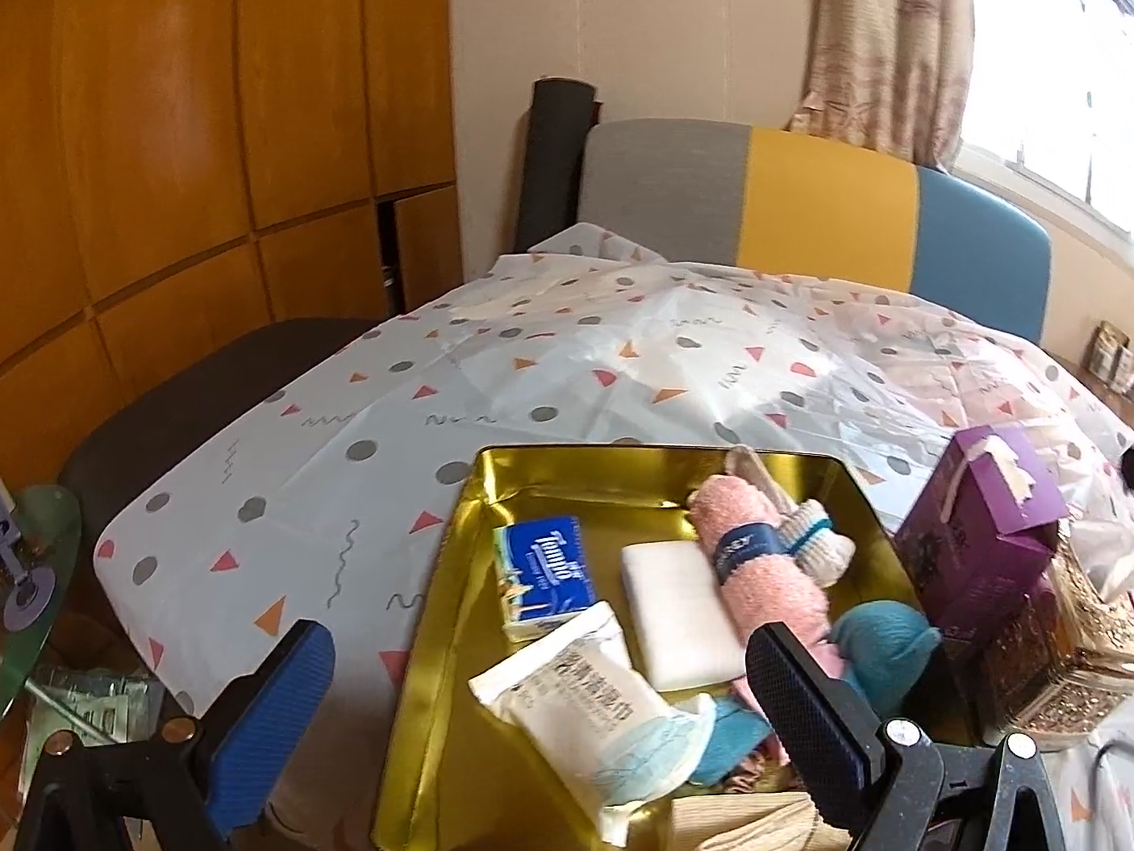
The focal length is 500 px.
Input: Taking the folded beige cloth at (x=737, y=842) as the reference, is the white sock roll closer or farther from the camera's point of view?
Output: farther
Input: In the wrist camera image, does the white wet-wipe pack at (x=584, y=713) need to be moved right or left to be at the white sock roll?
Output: right
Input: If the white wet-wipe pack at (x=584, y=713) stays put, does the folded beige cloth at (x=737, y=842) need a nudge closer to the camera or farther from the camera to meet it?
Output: farther
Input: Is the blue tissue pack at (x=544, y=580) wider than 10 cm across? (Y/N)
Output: N
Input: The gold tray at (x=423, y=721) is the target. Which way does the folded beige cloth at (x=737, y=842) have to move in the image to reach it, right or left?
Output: left
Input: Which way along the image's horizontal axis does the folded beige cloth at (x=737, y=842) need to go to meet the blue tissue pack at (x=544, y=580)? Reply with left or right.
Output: left
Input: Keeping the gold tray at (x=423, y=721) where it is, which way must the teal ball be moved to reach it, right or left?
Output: left
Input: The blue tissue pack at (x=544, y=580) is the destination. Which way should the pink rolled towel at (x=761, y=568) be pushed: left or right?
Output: left
